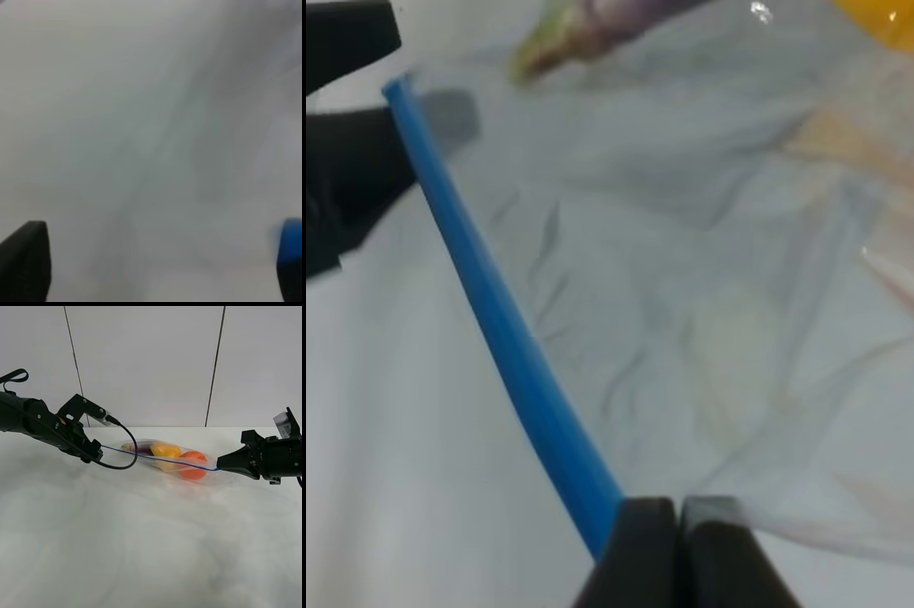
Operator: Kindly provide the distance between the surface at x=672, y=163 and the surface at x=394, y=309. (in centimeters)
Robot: 24.4 cm.
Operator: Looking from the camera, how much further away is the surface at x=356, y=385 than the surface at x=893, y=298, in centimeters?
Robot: 31.0 cm.
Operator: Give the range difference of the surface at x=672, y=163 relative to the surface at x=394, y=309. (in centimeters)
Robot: -18.0 cm.
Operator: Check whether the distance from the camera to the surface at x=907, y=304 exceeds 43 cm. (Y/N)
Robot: N.
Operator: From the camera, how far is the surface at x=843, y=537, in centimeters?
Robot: 30.3 cm.
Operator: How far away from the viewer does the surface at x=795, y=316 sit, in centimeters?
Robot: 34.3 cm.
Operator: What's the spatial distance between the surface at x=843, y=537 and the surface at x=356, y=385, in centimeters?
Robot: 38.9 cm.
